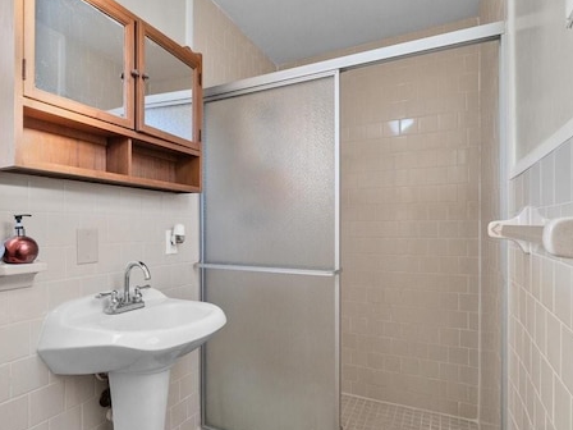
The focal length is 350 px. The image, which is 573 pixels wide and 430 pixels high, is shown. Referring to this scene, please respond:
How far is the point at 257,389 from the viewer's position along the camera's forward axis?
5.58ft

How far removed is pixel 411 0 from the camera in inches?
87.7

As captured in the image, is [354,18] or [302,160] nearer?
[302,160]

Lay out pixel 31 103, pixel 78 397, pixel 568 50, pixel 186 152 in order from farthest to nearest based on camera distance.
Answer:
pixel 186 152
pixel 78 397
pixel 31 103
pixel 568 50

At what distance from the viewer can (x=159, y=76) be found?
1512 mm

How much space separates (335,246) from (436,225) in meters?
1.13

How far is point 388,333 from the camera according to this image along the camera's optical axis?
2.47 m

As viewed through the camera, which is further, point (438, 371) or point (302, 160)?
point (438, 371)

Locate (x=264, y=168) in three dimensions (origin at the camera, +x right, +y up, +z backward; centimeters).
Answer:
(-11, 23, -171)

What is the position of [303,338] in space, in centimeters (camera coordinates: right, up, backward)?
(8, -57, -160)

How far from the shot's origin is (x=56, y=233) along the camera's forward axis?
3.96 ft

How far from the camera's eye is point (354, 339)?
8.40 ft

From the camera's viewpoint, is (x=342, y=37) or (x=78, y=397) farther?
(x=342, y=37)

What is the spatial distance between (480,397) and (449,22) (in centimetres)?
247

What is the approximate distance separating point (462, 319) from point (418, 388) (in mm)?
564

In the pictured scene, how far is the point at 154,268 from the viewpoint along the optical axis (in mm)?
1619

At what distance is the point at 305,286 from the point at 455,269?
4.08ft

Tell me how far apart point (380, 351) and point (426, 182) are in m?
1.23

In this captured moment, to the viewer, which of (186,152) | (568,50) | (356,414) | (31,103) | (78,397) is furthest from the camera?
(356,414)

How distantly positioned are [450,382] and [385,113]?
1.87m

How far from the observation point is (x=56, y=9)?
1.12m

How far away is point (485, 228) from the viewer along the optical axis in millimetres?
2107

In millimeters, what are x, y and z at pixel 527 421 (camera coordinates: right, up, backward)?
(684, -589, -995)
